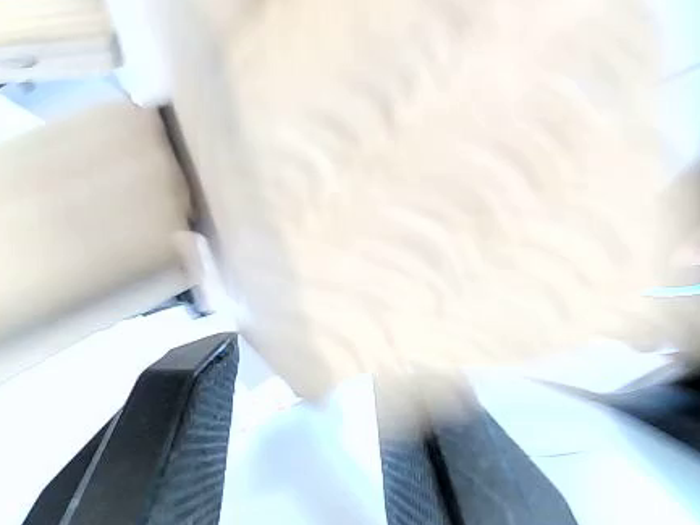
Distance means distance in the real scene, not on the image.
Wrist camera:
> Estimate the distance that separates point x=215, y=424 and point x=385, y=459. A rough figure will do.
It comes to 0.03m.
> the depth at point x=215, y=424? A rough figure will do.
I'd estimate 0.08m.
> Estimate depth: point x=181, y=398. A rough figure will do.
It's roughly 0.07m from the lens.
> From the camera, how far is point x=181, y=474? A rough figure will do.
That's 0.06m.
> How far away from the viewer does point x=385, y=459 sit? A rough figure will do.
It's roughly 0.08m from the lens.
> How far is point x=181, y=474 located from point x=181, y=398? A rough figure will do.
0.01m or so.
